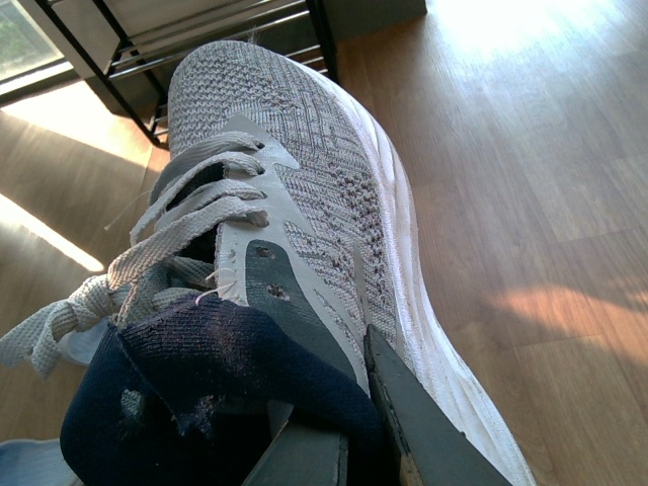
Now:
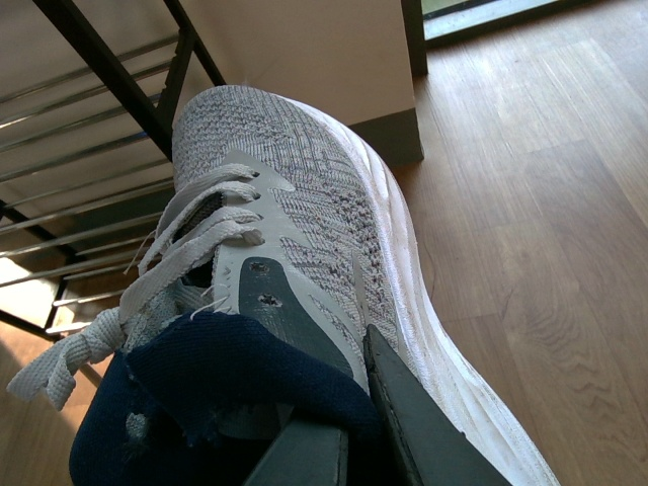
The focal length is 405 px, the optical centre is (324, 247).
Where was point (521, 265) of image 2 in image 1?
[517, 268]
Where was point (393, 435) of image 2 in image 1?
on the gripper
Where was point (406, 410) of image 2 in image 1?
on the gripper
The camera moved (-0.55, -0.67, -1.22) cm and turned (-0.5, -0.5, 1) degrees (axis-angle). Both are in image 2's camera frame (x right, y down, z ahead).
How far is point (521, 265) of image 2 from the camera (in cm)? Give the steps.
In image 1: (517, 268)
Lens distortion: small
With the camera's turn undone = (517, 268) rotated by (0.5, 0.5, -1) degrees = (522, 261)
Shift in y = 261 - 265 = -4 px, too small to triangulate
Depth ~ 62.7 cm
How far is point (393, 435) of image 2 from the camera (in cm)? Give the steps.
In image 1: it moves with the camera, so can't triangulate
Depth ~ 6.7 cm
